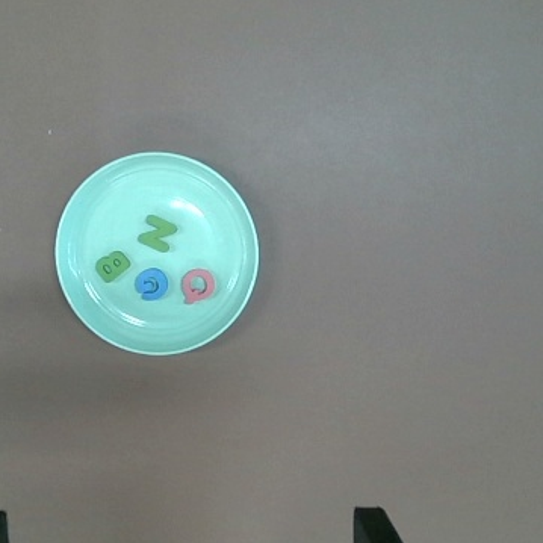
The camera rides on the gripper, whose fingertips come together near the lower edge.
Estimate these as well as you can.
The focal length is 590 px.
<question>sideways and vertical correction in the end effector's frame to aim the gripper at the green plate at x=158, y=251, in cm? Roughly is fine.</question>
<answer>You'd move 5 cm to the left and 6 cm up.</answer>
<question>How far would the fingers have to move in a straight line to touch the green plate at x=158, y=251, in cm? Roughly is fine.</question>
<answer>That's about 45 cm.</answer>
